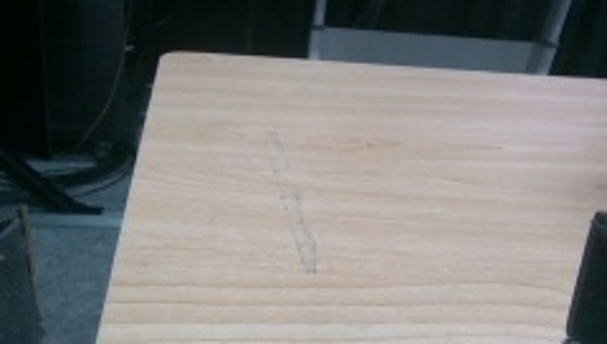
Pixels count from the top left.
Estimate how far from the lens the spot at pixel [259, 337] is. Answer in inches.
~7.7 inches
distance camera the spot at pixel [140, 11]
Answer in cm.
~151.4 centimetres
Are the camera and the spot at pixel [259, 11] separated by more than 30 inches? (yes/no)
yes
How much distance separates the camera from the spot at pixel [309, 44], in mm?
~1608 millimetres
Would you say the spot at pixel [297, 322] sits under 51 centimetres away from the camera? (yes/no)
yes
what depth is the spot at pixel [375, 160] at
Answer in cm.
~34.6 centimetres
